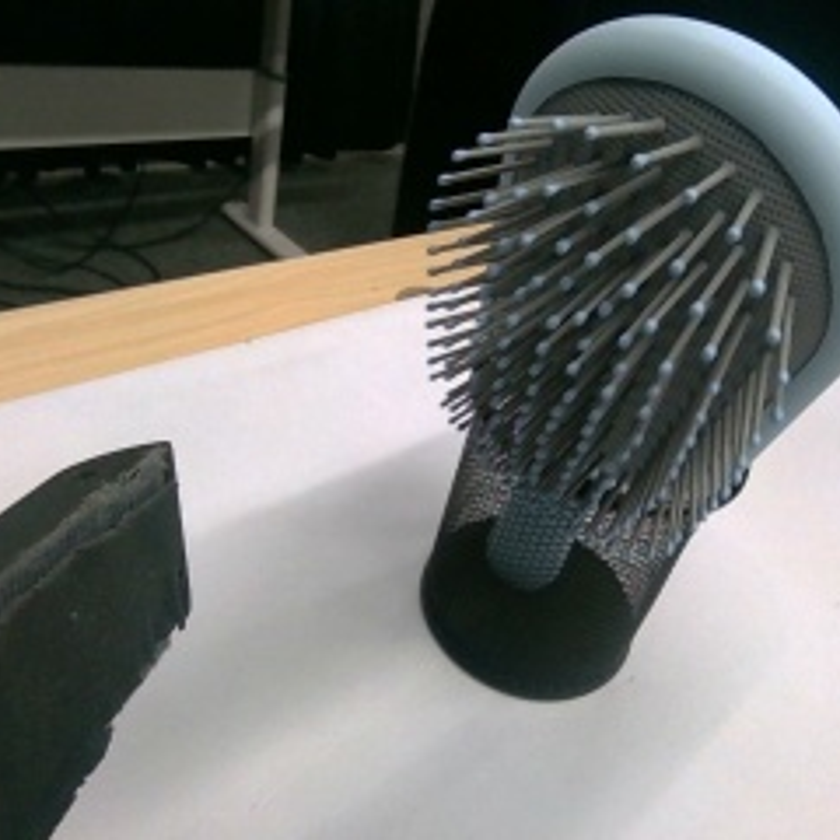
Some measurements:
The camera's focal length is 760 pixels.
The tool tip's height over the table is 156 millimetres.
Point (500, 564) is 48 millimetres above the table.
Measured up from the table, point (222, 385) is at 0 millimetres.
